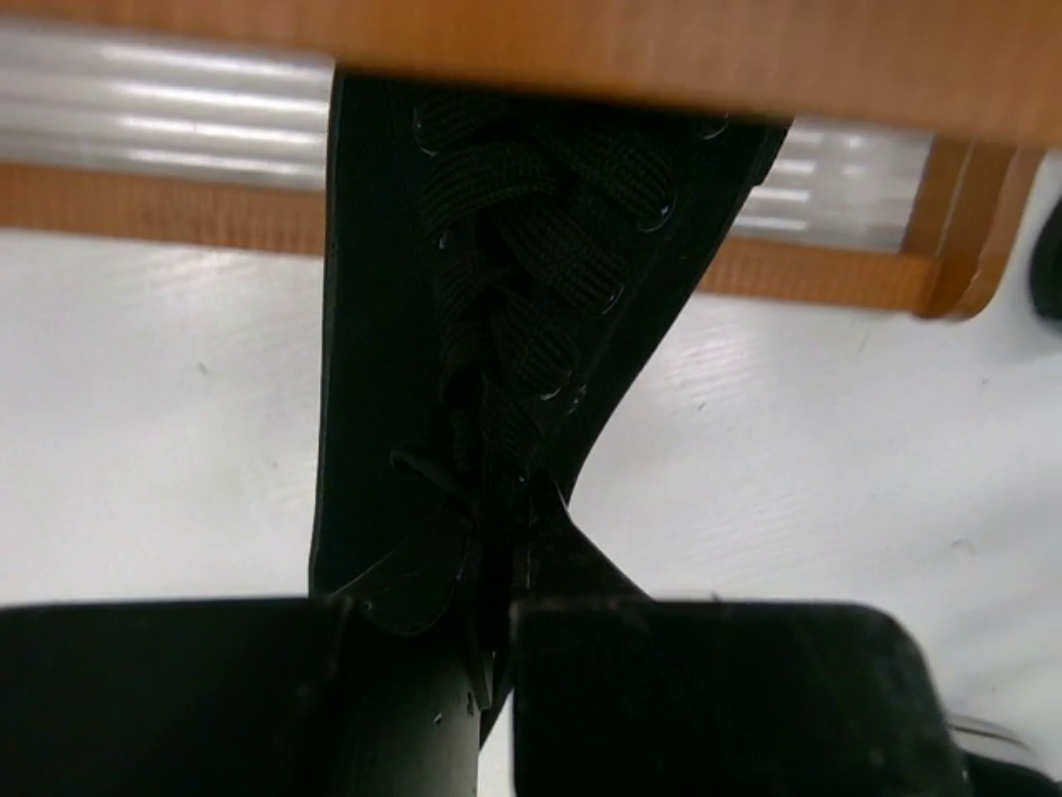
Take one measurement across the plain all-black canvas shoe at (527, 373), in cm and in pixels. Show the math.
True size ≈ 7.3 cm
Endpoints: (507, 548), (560, 101)
Size in the image = sqrt((560 - 507)^2 + (548 - 101)^2) = 450 px
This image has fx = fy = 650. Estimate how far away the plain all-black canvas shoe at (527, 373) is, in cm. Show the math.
Depth = focal length * true size / size in the image = 650 * 7.3 / 450 = 10.5 cm
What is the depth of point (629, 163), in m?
0.102
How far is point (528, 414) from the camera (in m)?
0.116
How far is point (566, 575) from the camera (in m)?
0.084
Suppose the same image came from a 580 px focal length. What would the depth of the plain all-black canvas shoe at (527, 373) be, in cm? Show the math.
Depth = focal length * true size / size in the image = 580 * 7.3 / 450 = 9.4 cm
